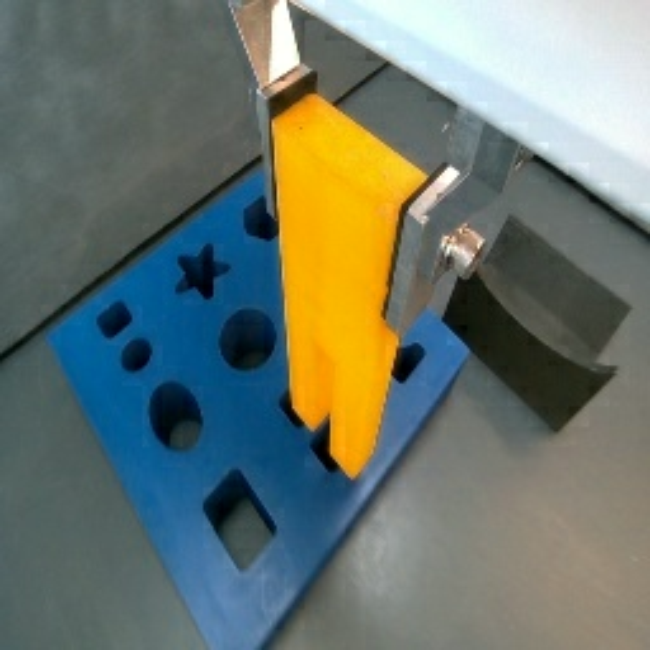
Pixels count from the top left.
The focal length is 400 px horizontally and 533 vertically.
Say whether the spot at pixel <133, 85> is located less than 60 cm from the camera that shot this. Yes
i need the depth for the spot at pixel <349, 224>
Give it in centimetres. 12.7
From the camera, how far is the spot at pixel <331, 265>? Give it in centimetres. 14.4
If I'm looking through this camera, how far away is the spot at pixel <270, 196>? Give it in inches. 6.0
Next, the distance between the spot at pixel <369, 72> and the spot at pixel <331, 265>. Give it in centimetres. 46.9
